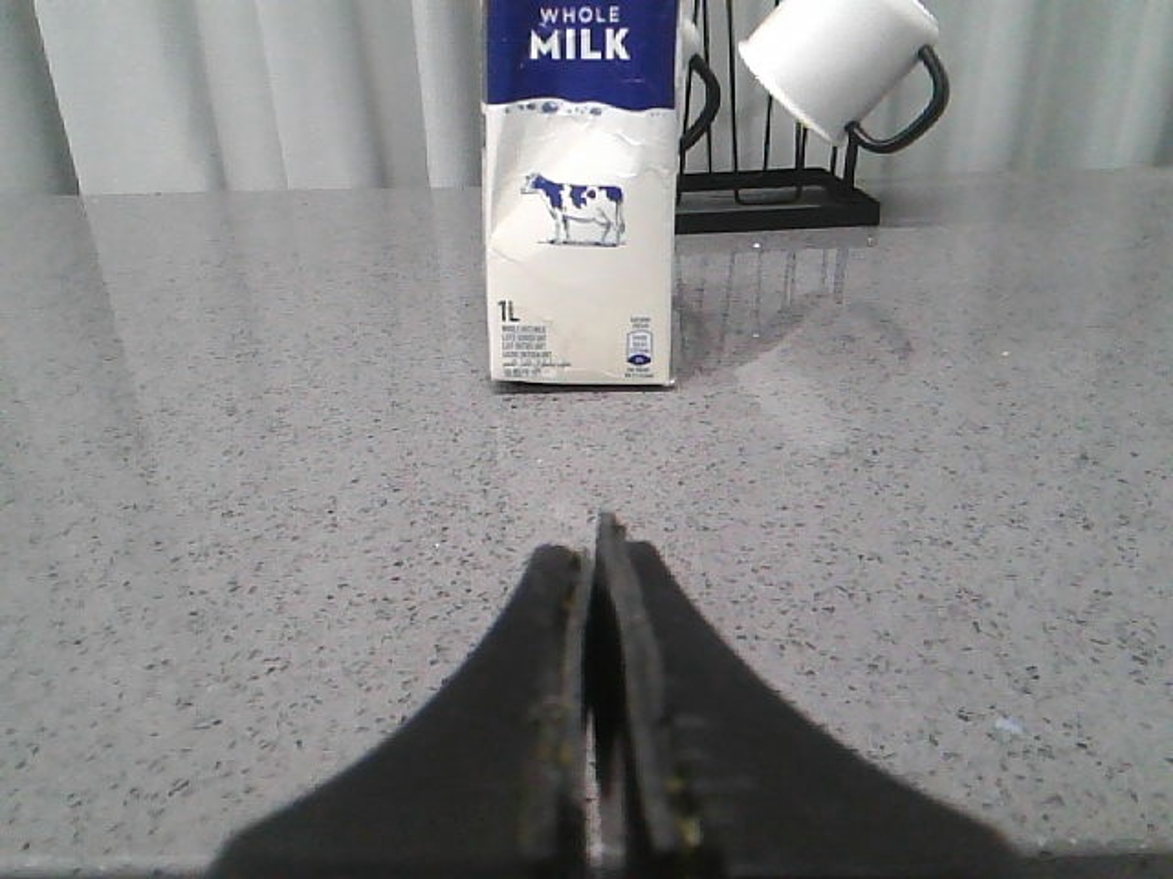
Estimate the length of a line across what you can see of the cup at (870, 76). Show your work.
Physical size ≈ 10.8 cm
Opposite edges: (757, 76), (946, 76)
Size in the image = 946 - 757 = 189 px
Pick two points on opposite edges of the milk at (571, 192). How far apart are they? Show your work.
Physical size ≈ 7.1 cm
Opposite edges: (484, 192), (673, 192)
Size in the image = 673 - 484 = 189 px
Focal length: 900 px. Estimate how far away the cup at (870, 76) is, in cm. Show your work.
Depth = focal length · physical size / size in the image = 900 · 10.8 / 189 = 51.4 cm
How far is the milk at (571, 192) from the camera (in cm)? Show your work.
Depth = focal length · physical size / size in the image = 900 · 7.1 / 189 = 33.8 cm
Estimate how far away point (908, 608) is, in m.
0.239
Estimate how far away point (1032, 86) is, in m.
0.753
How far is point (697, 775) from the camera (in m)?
0.066
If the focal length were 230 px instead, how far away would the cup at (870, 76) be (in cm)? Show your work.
Depth = focal length · physical size / size in the image = 230 · 10.8 / 189 = 13.1 cm
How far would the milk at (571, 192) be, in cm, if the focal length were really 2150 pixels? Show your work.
Depth = focal length · physical size / size in the image = 2150 · 7.1 / 189 = 80.8 cm
